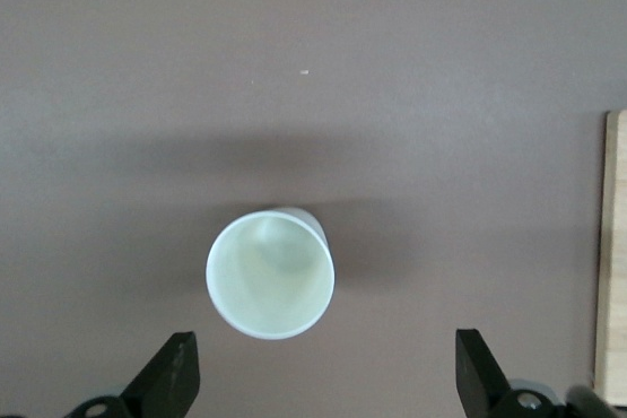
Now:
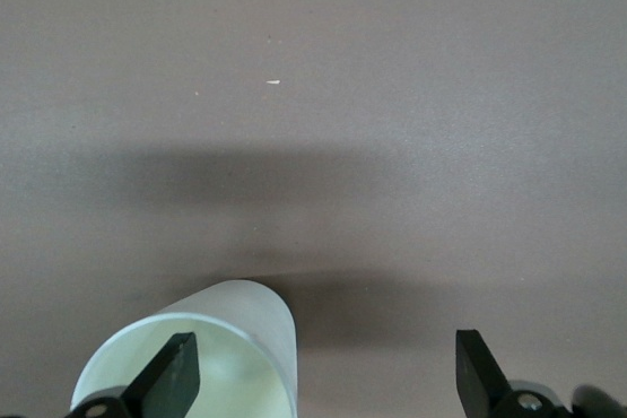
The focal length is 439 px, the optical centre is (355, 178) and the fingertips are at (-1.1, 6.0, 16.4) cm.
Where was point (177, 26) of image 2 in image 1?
[235, 32]
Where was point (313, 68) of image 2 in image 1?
[331, 61]
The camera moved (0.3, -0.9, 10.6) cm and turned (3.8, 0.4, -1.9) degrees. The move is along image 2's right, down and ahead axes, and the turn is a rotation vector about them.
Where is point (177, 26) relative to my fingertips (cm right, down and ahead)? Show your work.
In image 1: (235, 32)
Lens distortion: small
Without the rotation = (235, 32) rotated by (-3.8, -0.4, 1.9) degrees = (238, 60)
Disparity in x = 238 − 177 = 61 px
Pixels from centre = 238 − 355 = -117 px
Depth = (focal length × move right − pixels from centre × move ahead) / disparity = (439 × 0.3 − (-117) × 10.6) / 61 = (131.7 − (-1240.2)) / 61 = 1371.9 / 61 = 22.5 cm
Right of the camera = (x − centre x) × depth / focal length = (177 − 355) × 22.5 / 439 = -9.1 cm
Down from the camera = (y − centre y) × depth / focal length = (26 − 178) × 22.5 / 439 = -7.8 cm
Offset = (right, down, depth) − fingertips = (-9.1, -7.8, 22.5) − (-1.1, 6.0, 16.4) = (-8.0, -13.8, 6.1) cm
Between the fingers? no
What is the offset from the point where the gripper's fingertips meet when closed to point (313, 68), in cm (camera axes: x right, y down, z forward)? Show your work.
In image 1: (331, 61)
Lens distortion: small
Without the rotation = (331, 61) rotated by (-3.8, -0.4, 1.9) degrees = (332, 91)
Disparity in y = 91 − 68 = 23 px
Pixels from centre = 91 − 178 = -87 px
Depth = (focal length × move down − pixels from centre × move ahead) / disparity = (439 × (-0.9) − (-87) × 10.6) / 23 = (-395.1 − (-922.2)) / 23 = 527.1 / 23 = 22.9 cm
Right of the camera = (x − centre x) × depth / focal length = (313 − 355) × 22.9 / 439 = -2.2 cm
Down from the camera = (y − centre y) × depth / focal length = (68 − 178) × 22.9 / 439 = -5.7 cm
Offset = (right, down, depth) − fingertips = (-2.2, -5.7, 22.9) − (-1.1, 6.0, 16.4) = (-1.1, -11.7, 6.5) cm
Between the fingers? no
